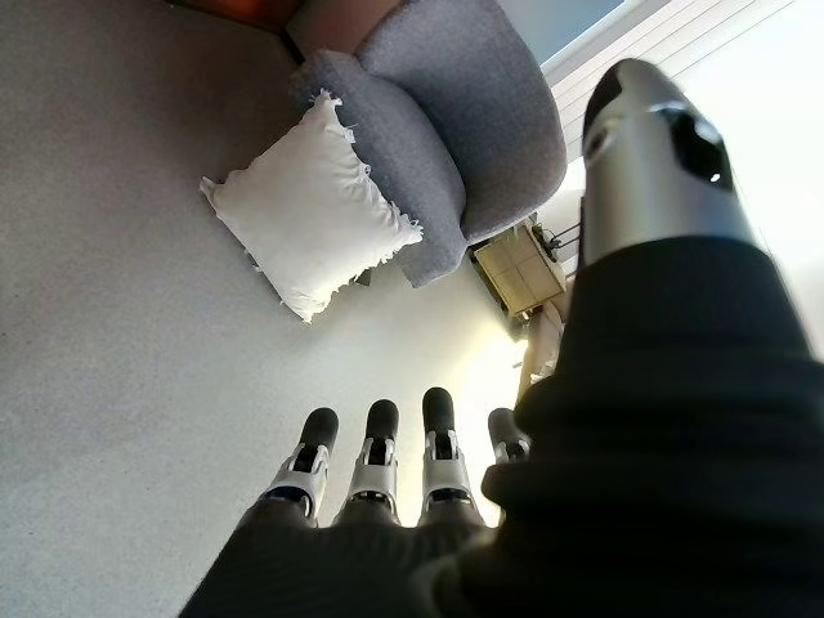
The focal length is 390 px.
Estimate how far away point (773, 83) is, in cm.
161.8
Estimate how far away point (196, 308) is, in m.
0.78
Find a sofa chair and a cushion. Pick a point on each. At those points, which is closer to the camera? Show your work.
Sofa chair: at (438, 116), depth ≈ 132.3 cm
Cushion: at (312, 207), depth ≈ 84.5 cm
Depths: 84.5 < 132.3
Closer: cushion
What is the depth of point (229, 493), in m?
0.70
